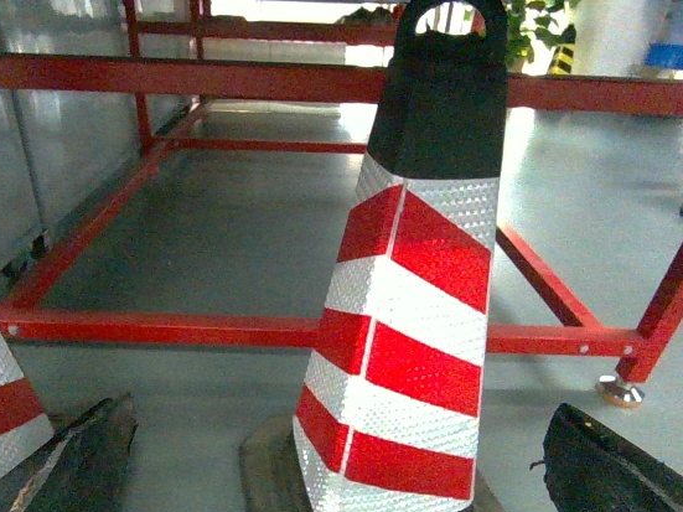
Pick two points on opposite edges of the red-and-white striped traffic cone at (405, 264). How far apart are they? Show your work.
Physical span ≈ 16.0 cm
Endpoints: (337, 259), (488, 271)
Apparent span = √((488 - 337)² + (271 - 259)²) = 151 px
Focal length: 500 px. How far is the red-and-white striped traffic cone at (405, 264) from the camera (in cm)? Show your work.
Distance = focal length × physical span / apparent span = 500 × 16.0 / 151 = 53.0 cm
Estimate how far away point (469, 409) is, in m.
0.564
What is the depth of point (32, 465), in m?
0.076
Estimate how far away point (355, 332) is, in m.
0.516
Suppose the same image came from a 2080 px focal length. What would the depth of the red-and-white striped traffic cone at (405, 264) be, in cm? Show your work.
Distance = focal length × physical span / apparent span = 2080 × 16.0 / 151 = 220.4 cm
